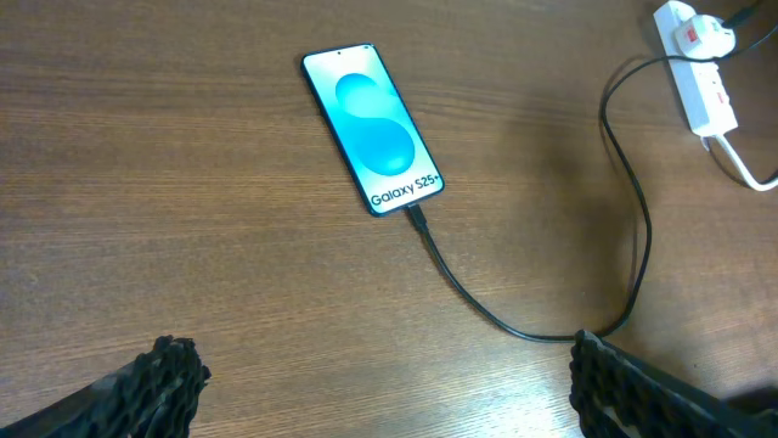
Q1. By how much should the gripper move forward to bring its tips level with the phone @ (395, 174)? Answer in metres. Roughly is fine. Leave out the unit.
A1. 0.25

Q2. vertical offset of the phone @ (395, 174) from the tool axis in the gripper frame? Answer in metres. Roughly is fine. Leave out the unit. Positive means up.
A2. -0.04

